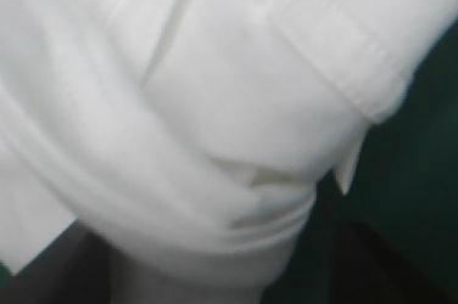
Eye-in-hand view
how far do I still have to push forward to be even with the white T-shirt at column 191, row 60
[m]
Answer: 0.009 m
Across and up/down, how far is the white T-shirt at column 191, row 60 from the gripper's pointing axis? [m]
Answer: left: 0.005 m, up: 0.040 m
